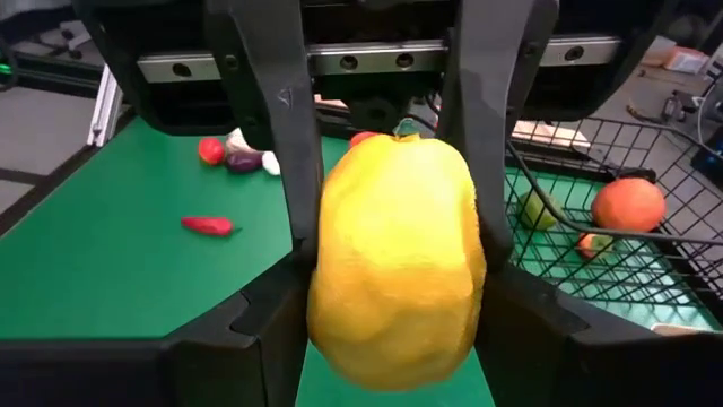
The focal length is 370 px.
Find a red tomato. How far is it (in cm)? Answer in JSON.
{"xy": [209, 146], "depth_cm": 44.3}
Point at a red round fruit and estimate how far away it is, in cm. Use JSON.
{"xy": [628, 204], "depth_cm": 43.2}
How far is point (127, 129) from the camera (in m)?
0.49
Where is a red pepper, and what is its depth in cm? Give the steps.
Location: (217, 226)
Opposite edges: (185, 226), (233, 226)
Span in the image = 233 - 185 = 48 px
Physical span ≈ 4.8 cm
Distance = focal length × physical span / span in the image = 370 × 4.8 / 48 = 37.0 cm
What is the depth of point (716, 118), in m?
2.97
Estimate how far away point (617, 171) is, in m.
0.57
